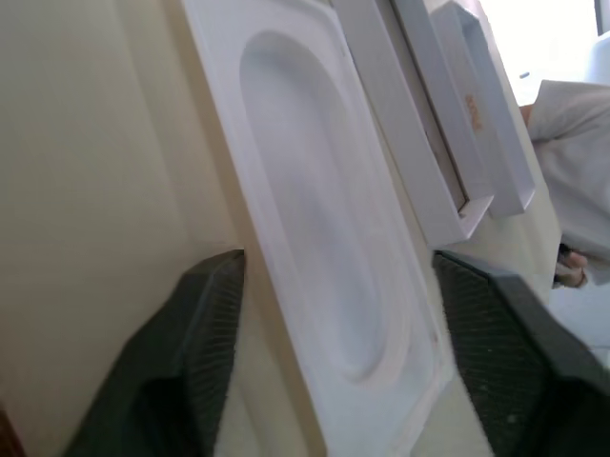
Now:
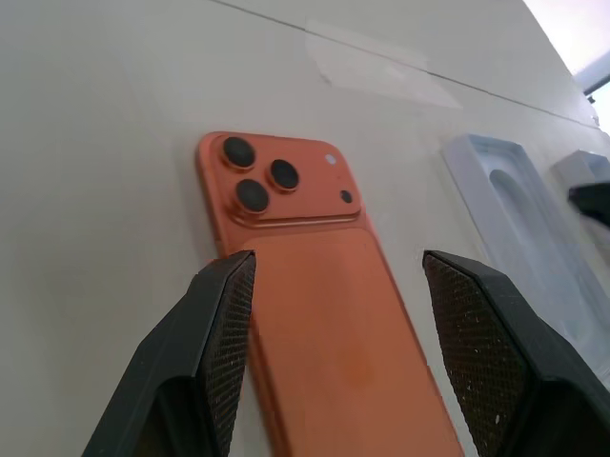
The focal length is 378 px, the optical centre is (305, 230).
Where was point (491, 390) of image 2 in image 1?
on the gripper
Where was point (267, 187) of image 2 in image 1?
out of view
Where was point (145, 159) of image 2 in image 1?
out of view
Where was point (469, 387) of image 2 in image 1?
on the gripper
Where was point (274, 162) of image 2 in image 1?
out of view
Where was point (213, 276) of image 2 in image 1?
on the gripper
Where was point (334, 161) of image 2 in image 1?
out of view
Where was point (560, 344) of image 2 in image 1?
on the gripper
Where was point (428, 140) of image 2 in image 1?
out of view
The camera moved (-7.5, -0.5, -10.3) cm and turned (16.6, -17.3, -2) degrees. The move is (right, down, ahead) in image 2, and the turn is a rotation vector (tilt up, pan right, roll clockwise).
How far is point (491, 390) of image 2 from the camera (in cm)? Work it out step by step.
In image 1: it moves with the camera, so can't triangulate
Depth: about 6.7 cm
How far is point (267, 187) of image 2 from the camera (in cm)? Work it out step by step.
In image 1: out of view, so can't triangulate
Depth: about 15.5 cm
